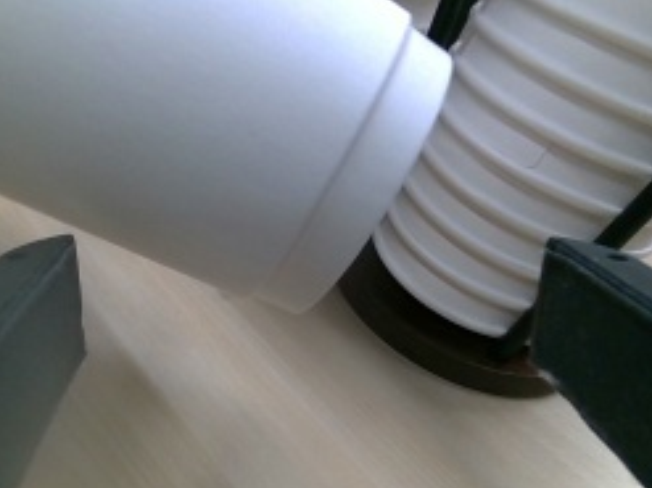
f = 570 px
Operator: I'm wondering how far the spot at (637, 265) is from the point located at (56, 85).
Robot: Approximately 91 millimetres.
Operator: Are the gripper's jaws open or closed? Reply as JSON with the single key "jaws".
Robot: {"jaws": "open"}
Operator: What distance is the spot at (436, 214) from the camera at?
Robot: Approximately 186 millimetres.
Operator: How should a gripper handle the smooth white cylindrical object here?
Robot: It should close slowly and squeeze gently, so that the object isn't dented or knocked into its ribbed neighbour.
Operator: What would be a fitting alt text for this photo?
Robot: A smooth white cylindrical object and a ribbed white object on a dark round base, seen between two dark gripper fingers above a pale wood-look surface.
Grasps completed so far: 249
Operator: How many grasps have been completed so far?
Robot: So far, 249 grasps have been completed.
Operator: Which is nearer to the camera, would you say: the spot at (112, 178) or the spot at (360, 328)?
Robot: The spot at (112, 178).
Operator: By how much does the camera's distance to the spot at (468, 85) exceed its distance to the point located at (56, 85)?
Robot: Approximately 96 millimetres.
